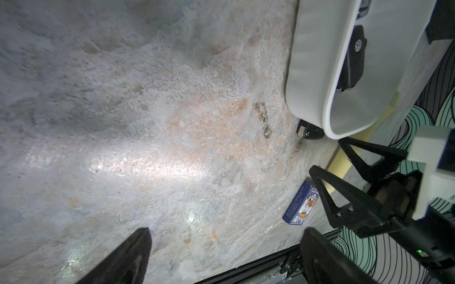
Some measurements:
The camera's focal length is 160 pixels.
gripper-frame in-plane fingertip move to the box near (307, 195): right: 16.4 centimetres and down: 14.1 centimetres
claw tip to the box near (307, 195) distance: 27.9 centimetres
